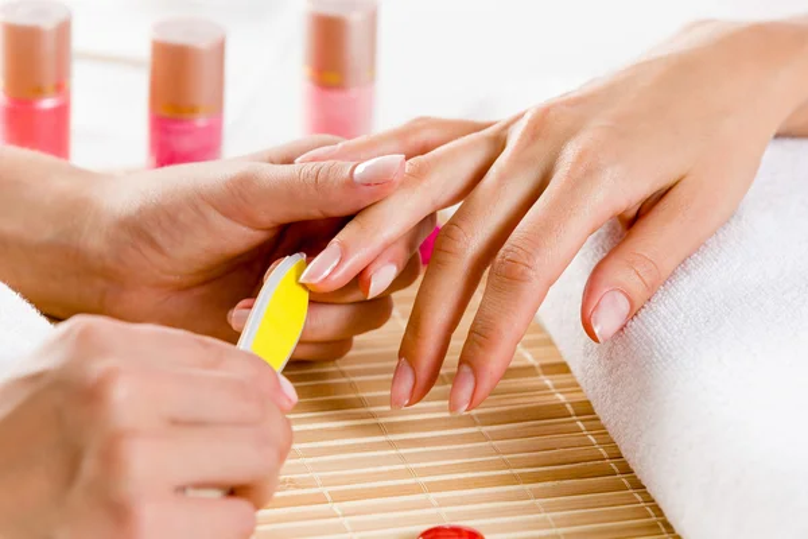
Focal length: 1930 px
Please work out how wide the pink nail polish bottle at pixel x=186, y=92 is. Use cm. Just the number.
3.1

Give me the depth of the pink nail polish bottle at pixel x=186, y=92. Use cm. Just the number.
80.5

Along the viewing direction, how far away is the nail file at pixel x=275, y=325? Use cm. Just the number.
59.5

